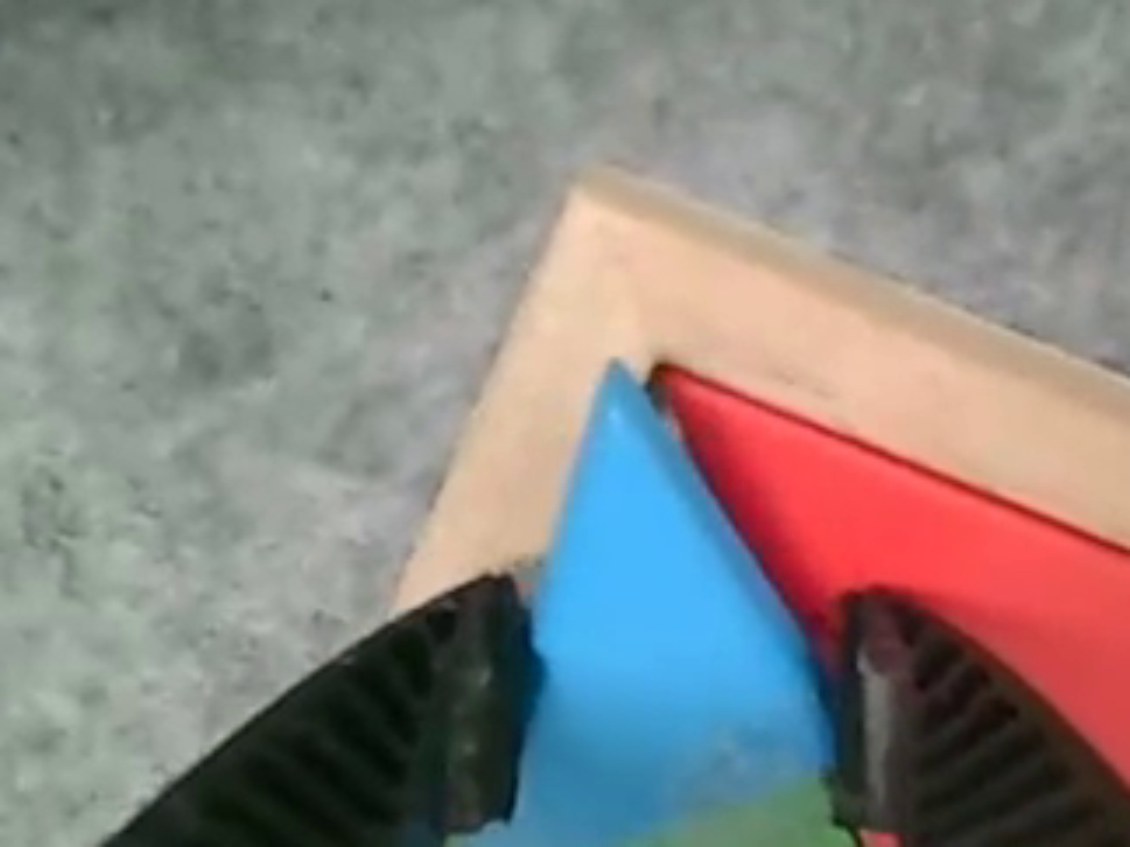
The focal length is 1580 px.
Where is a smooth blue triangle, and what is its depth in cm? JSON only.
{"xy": [676, 708], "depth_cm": 12.4}
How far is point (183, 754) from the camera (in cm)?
14.8
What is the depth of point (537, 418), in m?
0.12
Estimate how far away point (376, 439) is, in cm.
13.2
